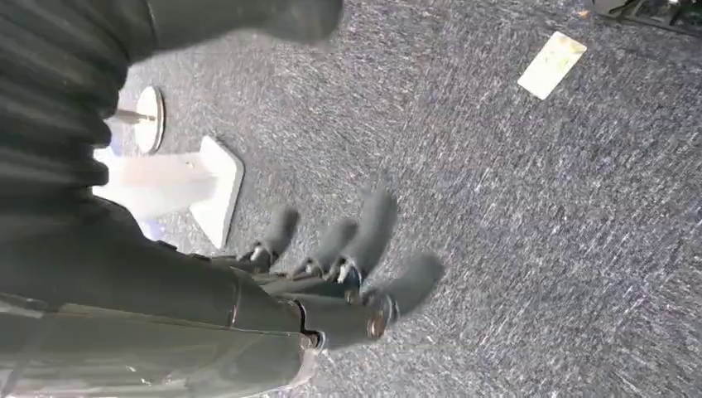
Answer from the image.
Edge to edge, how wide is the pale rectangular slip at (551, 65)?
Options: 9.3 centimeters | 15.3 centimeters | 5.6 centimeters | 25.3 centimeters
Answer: 5.6 centimeters
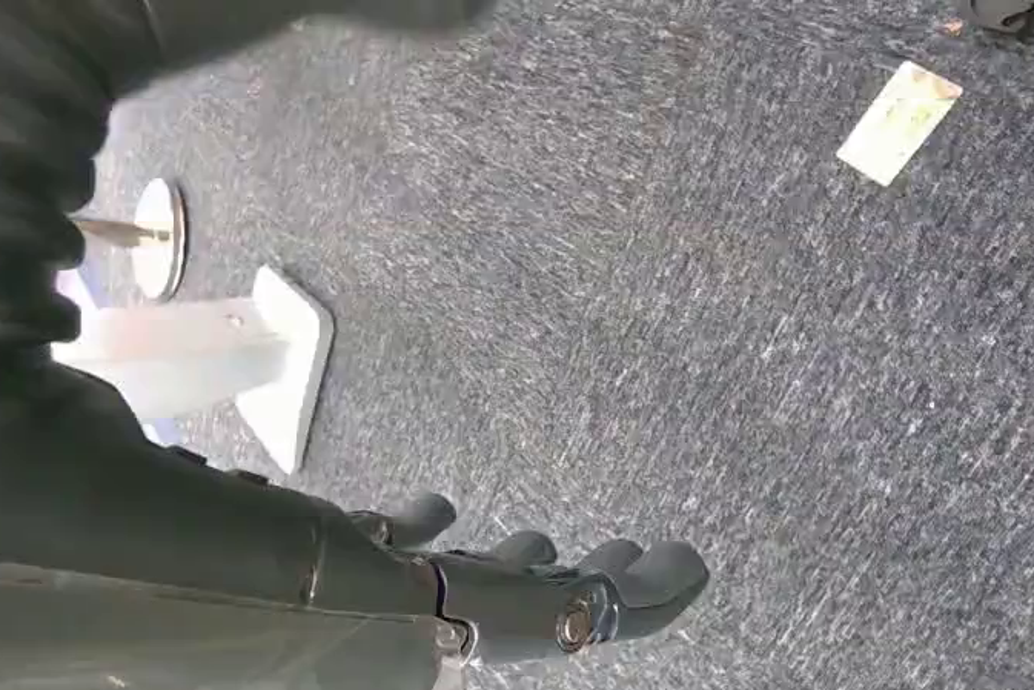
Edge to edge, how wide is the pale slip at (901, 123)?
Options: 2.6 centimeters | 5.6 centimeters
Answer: 5.6 centimeters
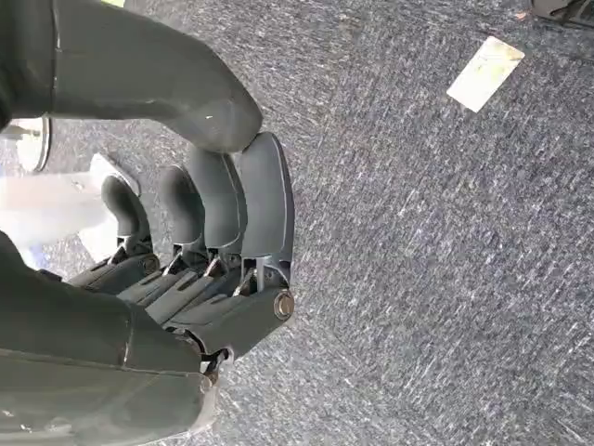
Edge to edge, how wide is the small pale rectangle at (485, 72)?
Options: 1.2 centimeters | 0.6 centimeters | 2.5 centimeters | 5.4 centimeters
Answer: 5.4 centimeters
